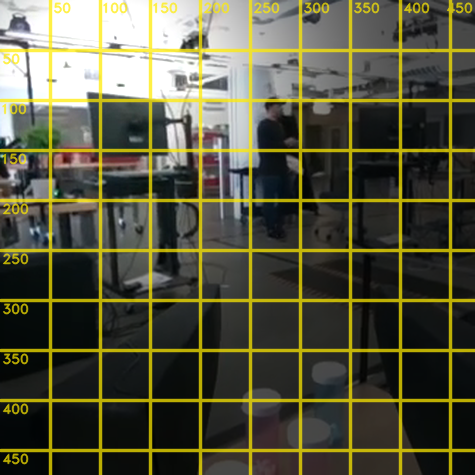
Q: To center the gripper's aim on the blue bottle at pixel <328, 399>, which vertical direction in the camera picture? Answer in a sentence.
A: For the jaws to point directly at the blue bottle at pixel <328, 399>, the camera frame direction is down.
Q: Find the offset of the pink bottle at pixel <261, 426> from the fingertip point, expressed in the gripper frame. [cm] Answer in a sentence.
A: To land the fingertips on the pink bottle at pixel <261, 426>, translate the gripper 0.8 centimeters left, 18.0 centimeters down and 14.9 centimeters forward.
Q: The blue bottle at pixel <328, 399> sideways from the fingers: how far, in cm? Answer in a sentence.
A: The side-to-side move that centers the gripper on the blue bottle at pixel <328, 399> is 4.4 centimeters right.
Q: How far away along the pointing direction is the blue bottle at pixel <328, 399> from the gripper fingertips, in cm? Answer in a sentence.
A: The remaining forward travel before the fingers are even with the blue bottle at pixel <328, 399> is 19.3 centimeters.
